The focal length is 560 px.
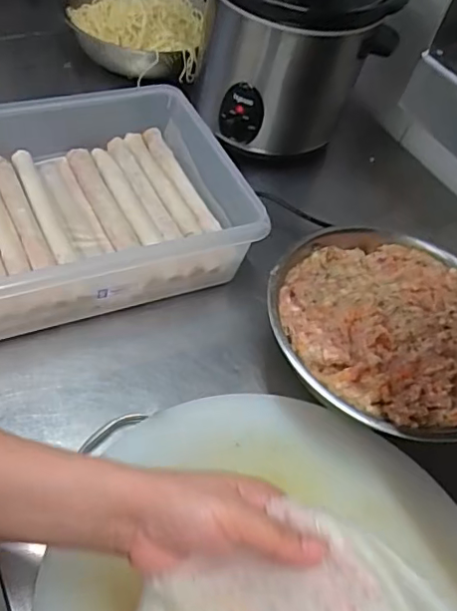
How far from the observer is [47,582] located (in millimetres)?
433

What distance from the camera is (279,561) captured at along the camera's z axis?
30.9 cm

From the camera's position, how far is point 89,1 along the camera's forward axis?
2.670 ft

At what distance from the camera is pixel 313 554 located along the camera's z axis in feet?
1.015

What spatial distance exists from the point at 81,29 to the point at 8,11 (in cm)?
29.1

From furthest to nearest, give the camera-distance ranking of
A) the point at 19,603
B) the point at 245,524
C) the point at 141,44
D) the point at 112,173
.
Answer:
the point at 141,44 → the point at 112,173 → the point at 19,603 → the point at 245,524

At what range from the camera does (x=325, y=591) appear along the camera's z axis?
0.999ft

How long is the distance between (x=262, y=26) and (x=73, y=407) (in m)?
0.474

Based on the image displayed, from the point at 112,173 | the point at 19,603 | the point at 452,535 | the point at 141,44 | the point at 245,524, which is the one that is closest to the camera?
the point at 245,524

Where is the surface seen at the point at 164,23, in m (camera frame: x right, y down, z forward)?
(-0.098, -0.422, 0.831)

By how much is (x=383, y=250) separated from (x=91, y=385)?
1.101 feet

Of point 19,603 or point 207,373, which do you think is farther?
point 207,373

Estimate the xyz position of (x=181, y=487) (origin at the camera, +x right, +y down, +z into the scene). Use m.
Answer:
(-0.027, 0.100, 0.307)

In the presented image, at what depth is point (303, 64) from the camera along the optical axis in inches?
27.04

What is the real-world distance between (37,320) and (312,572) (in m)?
0.344

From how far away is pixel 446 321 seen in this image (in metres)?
0.567

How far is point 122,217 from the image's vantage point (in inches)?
24.37

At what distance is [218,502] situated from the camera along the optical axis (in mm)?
306

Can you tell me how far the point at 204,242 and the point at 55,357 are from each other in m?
0.186

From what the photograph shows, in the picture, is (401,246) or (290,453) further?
(401,246)

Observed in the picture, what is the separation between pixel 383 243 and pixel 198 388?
252 mm

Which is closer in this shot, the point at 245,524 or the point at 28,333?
the point at 245,524

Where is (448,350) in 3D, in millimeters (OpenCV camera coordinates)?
(195, 40, 539)
